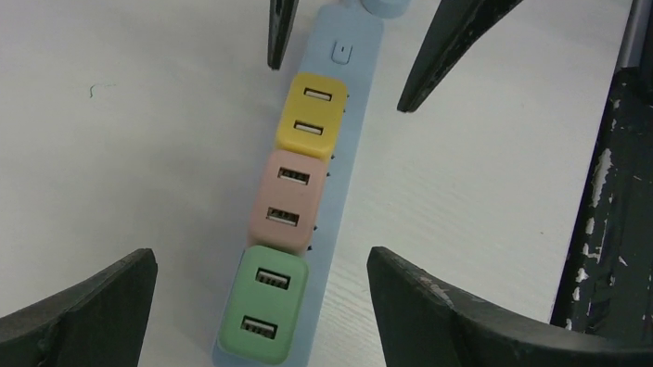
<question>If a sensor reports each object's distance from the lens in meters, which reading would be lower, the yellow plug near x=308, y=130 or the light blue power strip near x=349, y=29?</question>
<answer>The yellow plug.</answer>
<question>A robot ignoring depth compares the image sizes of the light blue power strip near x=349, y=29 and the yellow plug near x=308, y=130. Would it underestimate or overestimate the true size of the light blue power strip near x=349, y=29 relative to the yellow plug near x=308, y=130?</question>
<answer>Underestimate.</answer>
